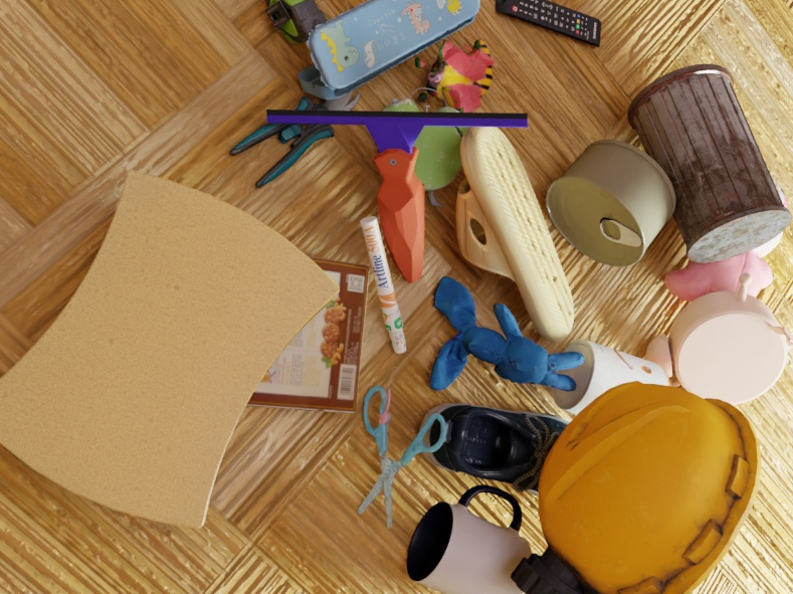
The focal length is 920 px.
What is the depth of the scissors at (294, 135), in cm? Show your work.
Opposite edges: (257, 180), (355, 105)
Physical size across the line of sight: about 12.2 cm
Size in pixels = sqrt((355 - 257)^2 + (180 - 105)^2) = 123 px
Distance from the camera = focal length * physical size / size in pixels = 920 * 12.2 / 123 = 91.3 cm
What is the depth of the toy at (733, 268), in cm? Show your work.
Opposite edges: (665, 276), (783, 236)
Physical size across the line of sight: about 15.5 cm
Size in pixels = sqrt((783 - 665)^2 + (276 - 236)^2) = 125 px
Distance from the camera = focal length * physical size / size in pixels = 920 * 15.5 / 125 = 114.1 cm
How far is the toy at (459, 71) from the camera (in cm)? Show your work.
Opposite edges: (417, 100), (486, 44)
Physical size across the line of sight: about 9.5 cm
Size in pixels = sqrt((486 - 417)^2 + (100 - 44)^2) = 89 px
Distance from the camera = focal length * physical size / size in pixels = 920 * 9.5 / 89 = 98.2 cm
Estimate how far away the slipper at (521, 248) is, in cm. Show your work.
Opposite edges: (477, 127), (550, 341)
Physical size across the line of sight: about 24.0 cm
Size in pixels = sqrt((550 - 477)^2 + (341 - 127)^2) = 226 px
Distance from the camera = focal length * physical size / size in pixels = 920 * 24.0 / 226 = 97.7 cm
